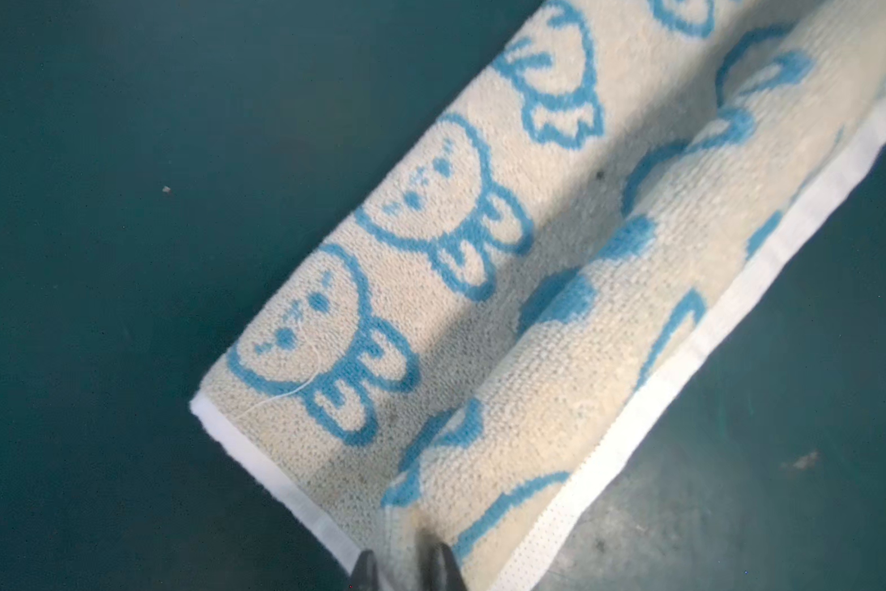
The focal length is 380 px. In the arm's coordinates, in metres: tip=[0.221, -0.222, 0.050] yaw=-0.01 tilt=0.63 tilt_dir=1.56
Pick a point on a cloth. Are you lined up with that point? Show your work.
Cloth: at (510, 267)
Going straight down, the gripper lands at: (396, 558)
Gap right in the image: about 0.042 m
Gap up in the image: about 0.082 m
Image right, in the arm's axes = (cos(yaw), sin(yaw)) = (cos(-0.01), sin(-0.01)) = (1.000, -0.010)
Image up, in the arm's axes = (-sin(yaw), cos(yaw)) = (0.010, 1.000)
Move = gap right * image right + gap up * image up = 0.042 * (1.000, -0.010) + 0.082 * (0.010, 1.000) = (0.043, 0.082) m
Goal = tip + move = (0.221, -0.222) + (0.043, 0.082) = (0.264, -0.140) m
Length of the move = sqrt(0.043^2 + 0.082^2) = 0.093 m
Lined up (within 0.02 m)? 0.093 >= 0.02, so no
